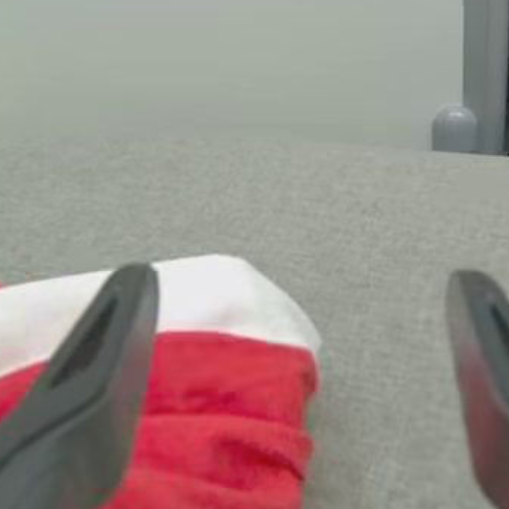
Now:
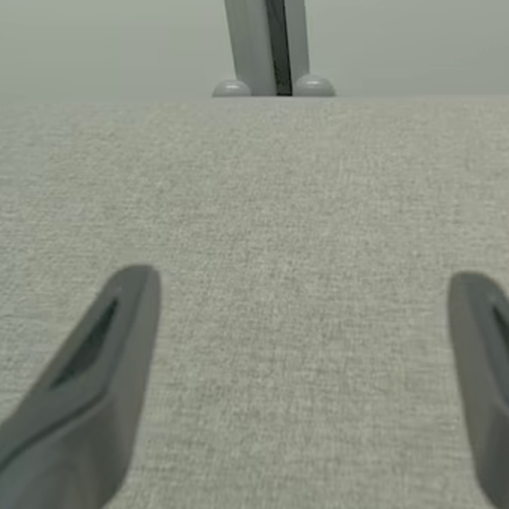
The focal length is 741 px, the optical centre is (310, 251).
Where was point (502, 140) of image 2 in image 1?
out of view
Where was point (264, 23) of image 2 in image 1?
[504, 46]
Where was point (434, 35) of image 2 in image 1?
out of view
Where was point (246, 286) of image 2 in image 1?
out of view
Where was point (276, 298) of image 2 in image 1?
out of view
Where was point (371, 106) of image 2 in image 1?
out of view
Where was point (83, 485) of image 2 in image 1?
on the gripper
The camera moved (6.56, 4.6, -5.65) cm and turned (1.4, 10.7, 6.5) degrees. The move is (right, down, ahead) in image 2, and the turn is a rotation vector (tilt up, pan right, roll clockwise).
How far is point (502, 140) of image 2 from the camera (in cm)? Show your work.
Same point in image 1: out of view, so can't triangulate
Estimated depth ≈ 32.5 cm
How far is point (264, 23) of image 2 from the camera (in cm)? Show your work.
Same point in image 1: (504, 46)
Lens distortion: small
With the camera's turn undone = (504, 46) rotated by (-1.4, -10.7, -6.5) degrees = (339, 58)
Shift in x = 339 - 264 = 75 px
Pixels from centre = 339 - 310 = 29 px
Depth = (focal length × move right - pixels from centre × move ahead) / shift = (741 × 6.56 - 29 × (-5.65)) / 75 = (4860.96 - (-163.85)) / 75 = 5024.81 / 75 = 67.0 cm
